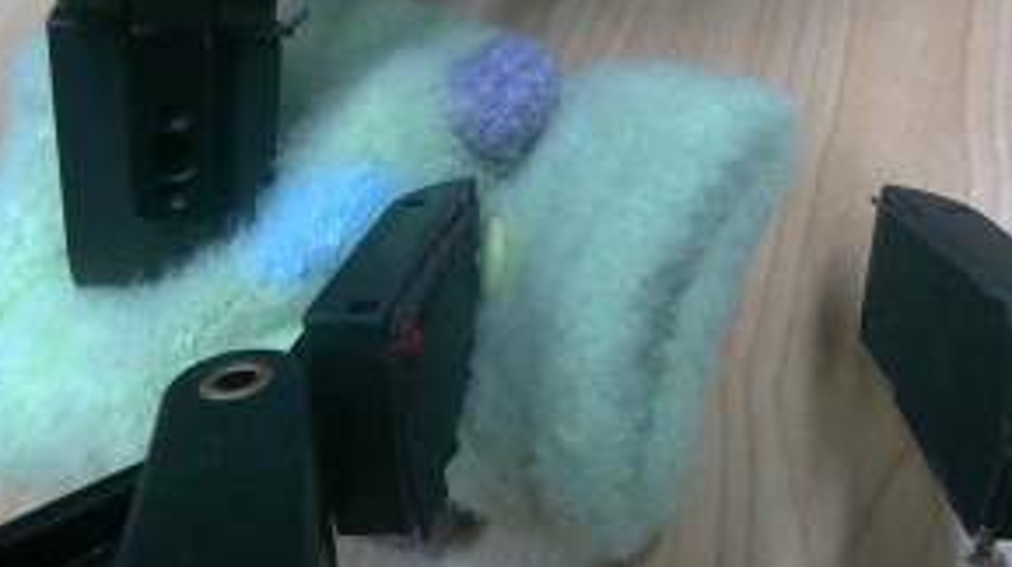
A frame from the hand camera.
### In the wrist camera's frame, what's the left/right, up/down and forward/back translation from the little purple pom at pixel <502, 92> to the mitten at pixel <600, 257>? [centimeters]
right by 1.3 / down by 2.1 / back by 1.1

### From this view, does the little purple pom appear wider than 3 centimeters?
no

